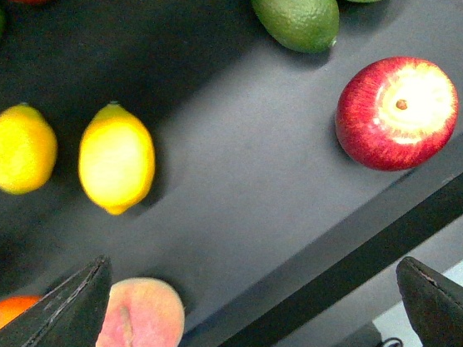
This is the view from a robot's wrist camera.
> Width of the bright yellow lemon located at (x=117, y=157) greater than 4 centimetres?
yes
> Camera distance of the red apple located at (x=397, y=113), in centimetres?
21.8 centimetres
> What's the straight distance from the red apple located at (x=397, y=113) over to the black shelf located at (x=275, y=182), in centimetres?
12.2 centimetres
